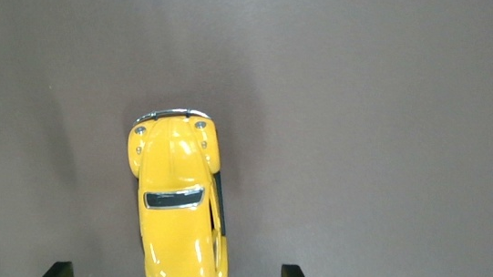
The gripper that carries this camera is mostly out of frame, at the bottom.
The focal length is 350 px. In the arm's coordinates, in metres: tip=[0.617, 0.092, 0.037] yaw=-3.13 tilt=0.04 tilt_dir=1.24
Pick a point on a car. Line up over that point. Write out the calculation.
Car: pixel (178, 220)
Spot straight below the gripper: (181, 262)
Gap right in the image ≈ -0.001 m
Gap up in the image ≈ 0.023 m
Image right, in the arm's axes = (cos(yaw), sin(yaw)) = (cos(-3.13), sin(-3.13)) = (-1.000, -0.012)
Image up, in the arm's axes = (-sin(yaw), cos(yaw)) = (0.012, -1.000)
Move = gap right × image right + gap up × image up = -0.001 × (-1.000, -0.012) + 0.023 × (0.012, -1.000) = (0.001, -0.023) m
New position = tip + move = (0.617, 0.092) + (0.001, -0.023) = (0.618, 0.069) m
Distance to move = √(0.001² + (-0.023)²) = 0.023 m
Lined up before the move (within 0.02 m)? 0.023 ≥ 0.02, so no
